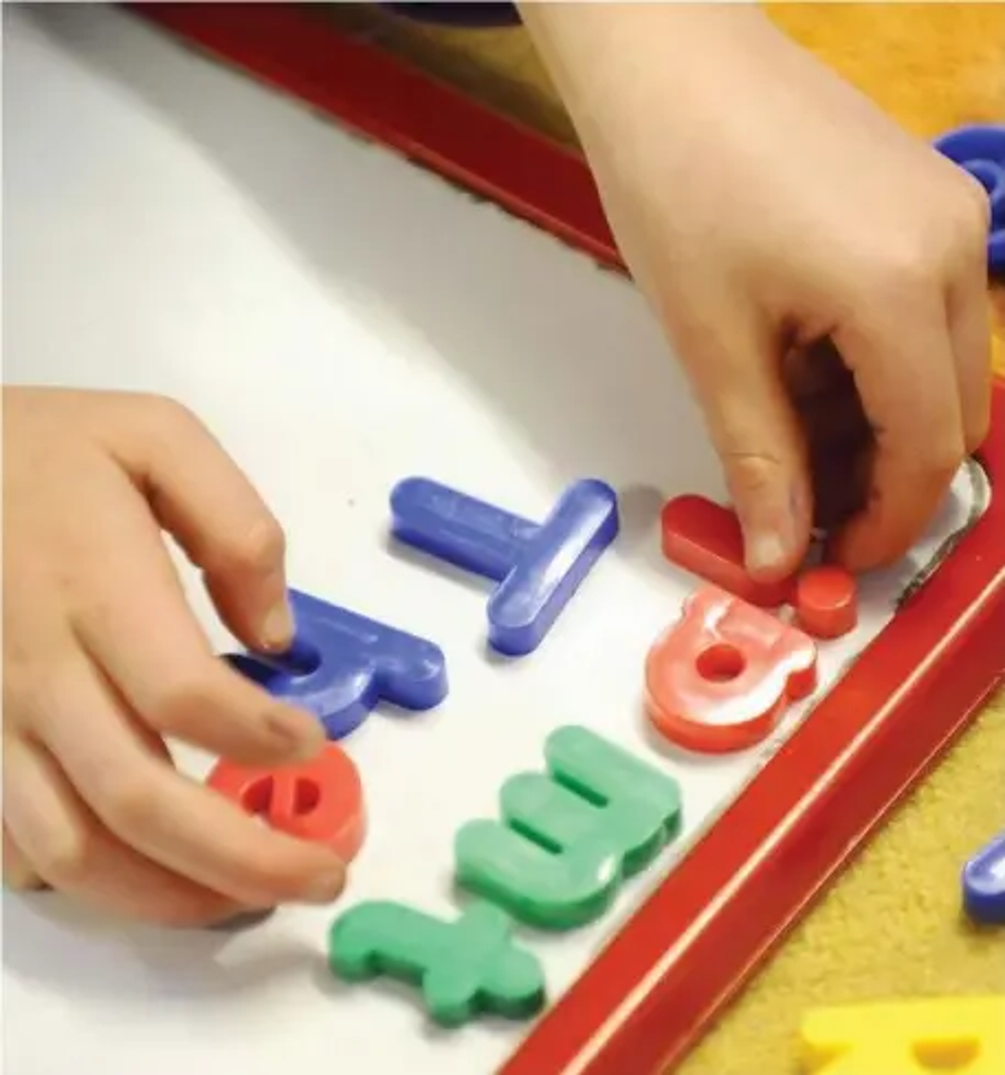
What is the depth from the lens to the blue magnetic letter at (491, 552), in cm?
71.1
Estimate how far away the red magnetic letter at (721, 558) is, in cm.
70.6
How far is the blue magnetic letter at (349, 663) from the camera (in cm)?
69.3
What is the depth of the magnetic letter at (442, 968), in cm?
65.6
